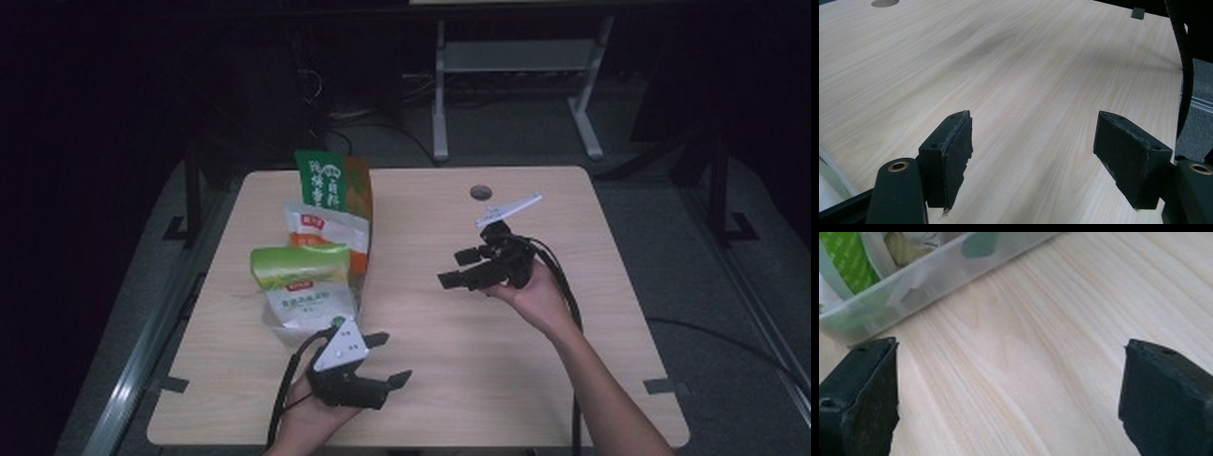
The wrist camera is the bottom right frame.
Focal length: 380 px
camera to the spot at <1070, 329> distance pls
Answer: 250 millimeters.
camera to the spot at <879, 386> distance pls
Answer: 83 millimeters.
camera to the spot at <821, 339> distance pls
Answer: 291 millimeters.
camera to the spot at <1187, 301> distance pls
Answer: 243 millimeters.
camera to the spot at <898, 317> distance pls
Answer: 271 millimeters.
camera to the spot at <977, 379> distance pls
Answer: 244 millimeters.
What is the distance between the camera and the spot at <991, 451>?
Answer: 218 millimeters.
